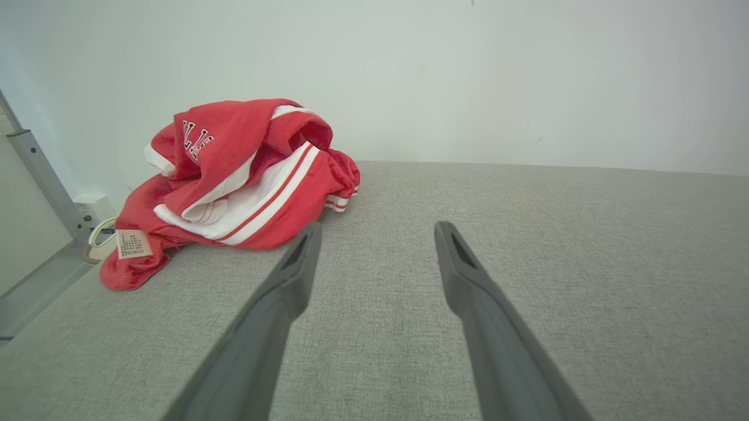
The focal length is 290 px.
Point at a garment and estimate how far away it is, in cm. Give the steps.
Location: (250, 179)
Edge pixels: (194, 107), (236, 247)
Size in the image = √((236 - 194)² + (247 - 107)²) = 146 px
Real size ≈ 13.5 cm
Distance from the camera = focal length × real size / size in the image = 290 × 13.5 / 146 = 26.8 cm
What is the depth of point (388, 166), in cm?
43.6
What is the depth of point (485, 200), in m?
0.33
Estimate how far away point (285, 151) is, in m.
0.29
